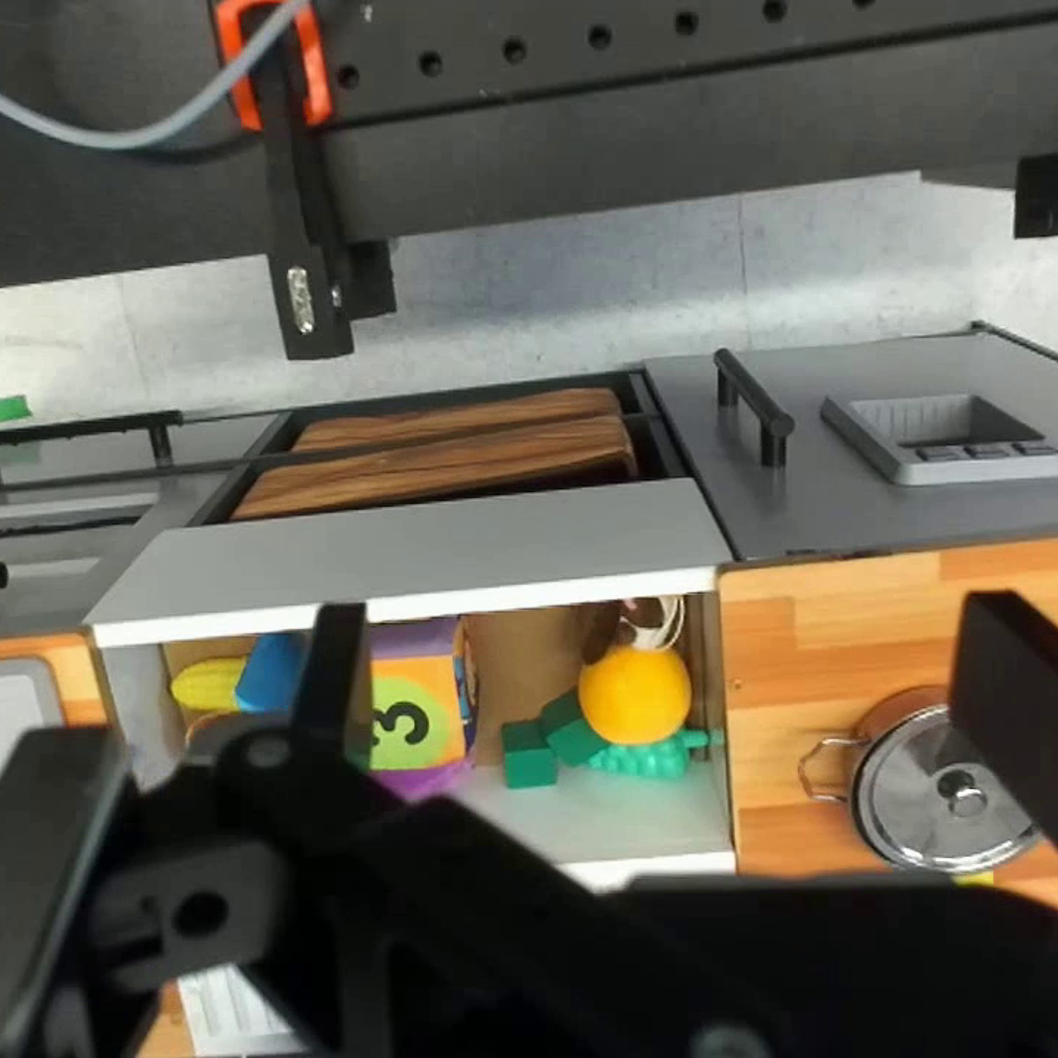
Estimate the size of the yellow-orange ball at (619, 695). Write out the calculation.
True span ≈ 6.5 cm
Edges: (579, 695), (691, 695)
Span in pixels = 691 − 579 = 112 px
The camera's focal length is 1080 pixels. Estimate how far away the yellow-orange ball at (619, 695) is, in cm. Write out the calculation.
Distance = focal length × true span / span in pixels = 1080 × 6.5 / 112 = 62.7 cm
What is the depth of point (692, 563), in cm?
56.6
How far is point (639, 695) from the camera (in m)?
0.607
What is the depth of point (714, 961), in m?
0.080
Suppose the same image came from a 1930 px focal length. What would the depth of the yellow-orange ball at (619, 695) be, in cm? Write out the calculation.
Distance = focal length × true span / span in pixels = 1930 × 6.5 / 112 = 112.0 cm
